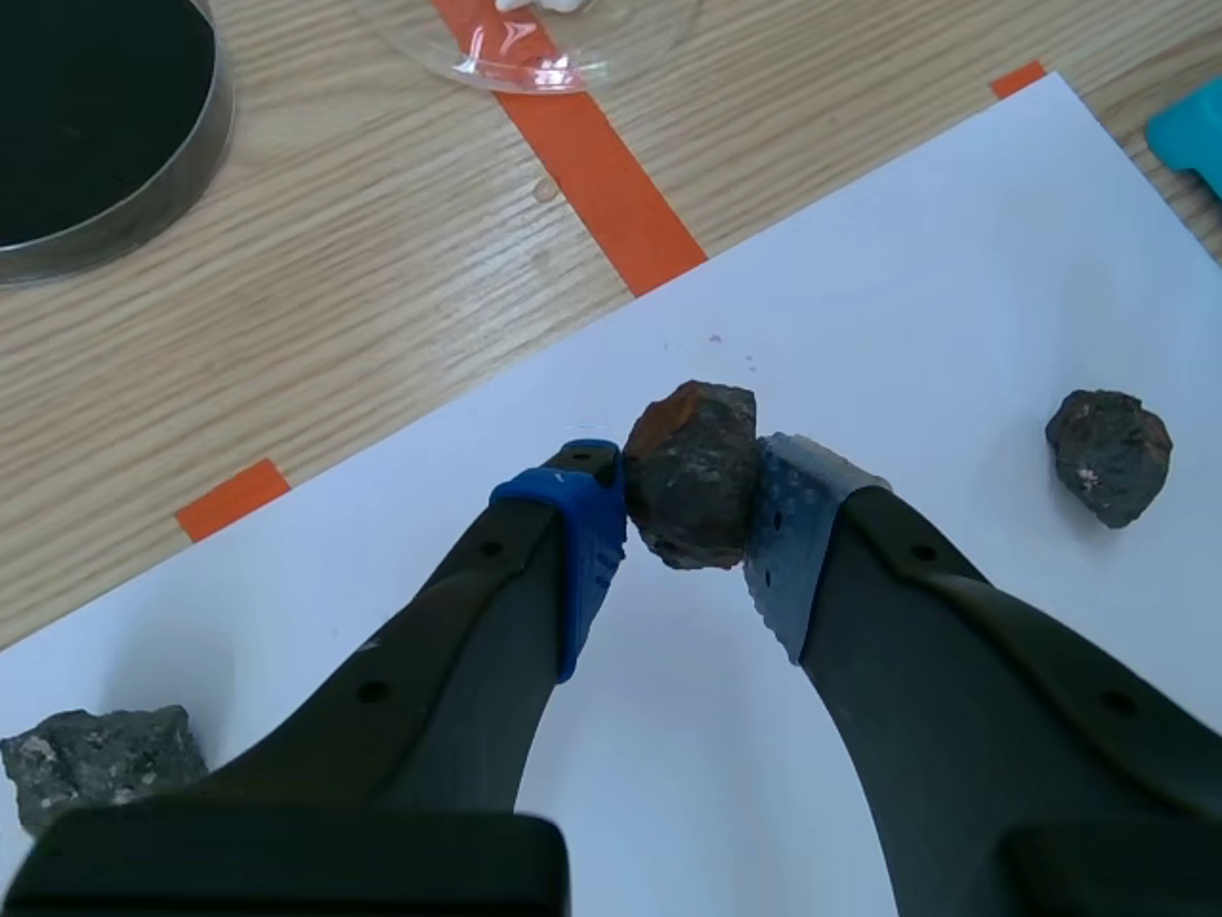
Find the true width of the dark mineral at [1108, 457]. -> Approximately 1.0 inches.
